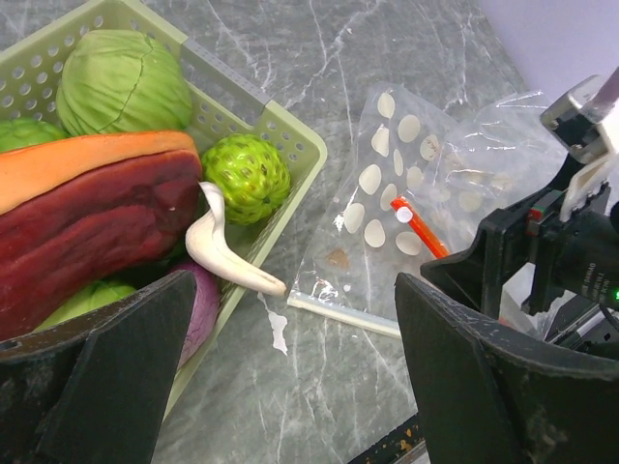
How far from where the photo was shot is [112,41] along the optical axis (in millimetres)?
256

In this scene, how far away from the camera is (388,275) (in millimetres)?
396

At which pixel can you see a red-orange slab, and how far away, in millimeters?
[92,208], 207 millimeters

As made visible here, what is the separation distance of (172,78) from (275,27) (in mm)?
242

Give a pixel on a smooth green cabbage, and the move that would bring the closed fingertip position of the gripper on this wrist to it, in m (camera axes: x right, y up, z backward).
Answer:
(124,82), offset (-0.123, 0.119, -0.098)

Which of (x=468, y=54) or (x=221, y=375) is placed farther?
(x=468, y=54)

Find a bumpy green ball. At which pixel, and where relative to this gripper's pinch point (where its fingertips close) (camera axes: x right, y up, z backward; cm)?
[247,177], offset (-4.7, 6.1, -13.2)

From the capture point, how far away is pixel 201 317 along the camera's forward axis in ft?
0.70

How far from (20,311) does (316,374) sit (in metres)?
0.23

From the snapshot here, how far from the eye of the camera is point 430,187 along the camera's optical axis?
0.45 metres

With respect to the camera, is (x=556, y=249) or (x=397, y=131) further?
(x=397, y=131)

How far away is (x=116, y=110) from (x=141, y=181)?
0.06 m

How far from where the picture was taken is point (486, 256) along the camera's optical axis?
24.6 centimetres

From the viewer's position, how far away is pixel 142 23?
11.43 inches

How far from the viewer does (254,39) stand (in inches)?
17.20

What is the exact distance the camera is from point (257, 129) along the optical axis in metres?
0.32

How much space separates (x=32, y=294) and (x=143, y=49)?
0.18 metres

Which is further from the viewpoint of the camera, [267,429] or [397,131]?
[397,131]

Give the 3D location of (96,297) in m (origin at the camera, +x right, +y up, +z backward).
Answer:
(-0.120, -0.036, -0.213)

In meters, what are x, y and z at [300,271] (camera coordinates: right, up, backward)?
(-0.008, -0.034, -0.357)
